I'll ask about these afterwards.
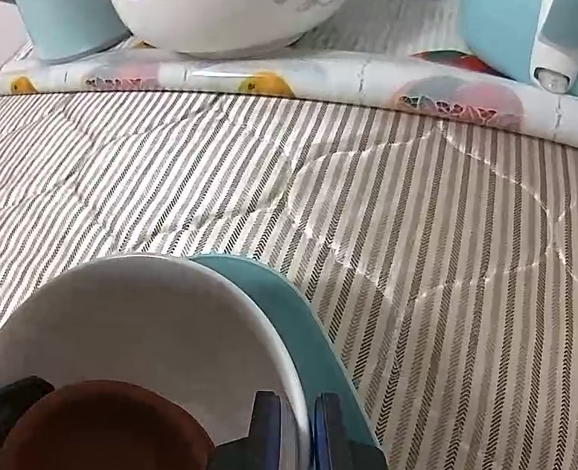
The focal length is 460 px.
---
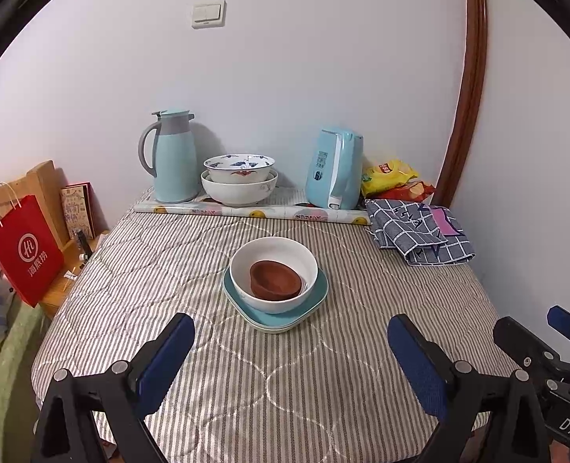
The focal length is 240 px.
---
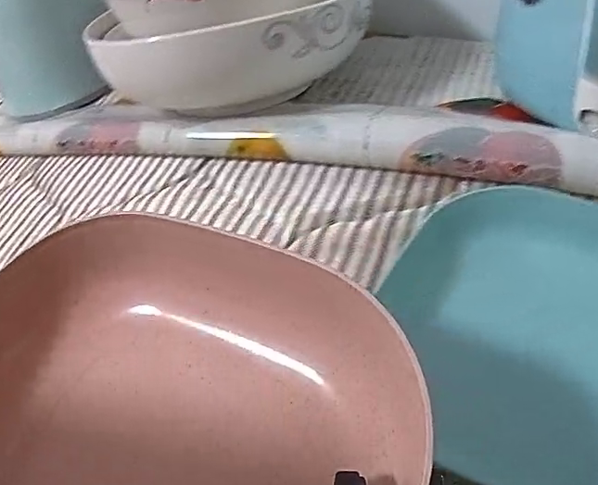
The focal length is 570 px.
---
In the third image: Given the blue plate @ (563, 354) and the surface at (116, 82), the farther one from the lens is the surface at (116, 82).
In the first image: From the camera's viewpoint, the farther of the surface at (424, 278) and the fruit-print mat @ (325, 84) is the fruit-print mat @ (325, 84).
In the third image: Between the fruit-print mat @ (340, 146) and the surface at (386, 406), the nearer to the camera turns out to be the surface at (386, 406).
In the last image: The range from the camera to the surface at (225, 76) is 311 millimetres.
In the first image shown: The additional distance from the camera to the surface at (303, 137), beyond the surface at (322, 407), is 172 millimetres.
